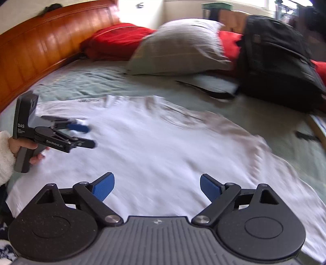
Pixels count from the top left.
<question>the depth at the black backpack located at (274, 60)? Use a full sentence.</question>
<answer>As far as I can tell, the black backpack located at (274, 60) is 30 cm from the camera.</answer>
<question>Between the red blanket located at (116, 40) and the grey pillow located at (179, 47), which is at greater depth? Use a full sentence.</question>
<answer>Checking the red blanket located at (116, 40) against the grey pillow located at (179, 47), the farther from the camera turns out to be the red blanket.</answer>
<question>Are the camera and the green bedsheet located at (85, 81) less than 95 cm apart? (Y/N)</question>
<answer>Y.</answer>
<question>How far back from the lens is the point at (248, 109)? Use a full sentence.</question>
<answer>In camera coordinates, the point at (248, 109) has a depth of 39 cm.</answer>
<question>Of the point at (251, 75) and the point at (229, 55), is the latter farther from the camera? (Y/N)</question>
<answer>Y.</answer>
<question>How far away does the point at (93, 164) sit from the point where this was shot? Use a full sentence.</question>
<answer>The depth at the point at (93, 164) is 29 cm.</answer>
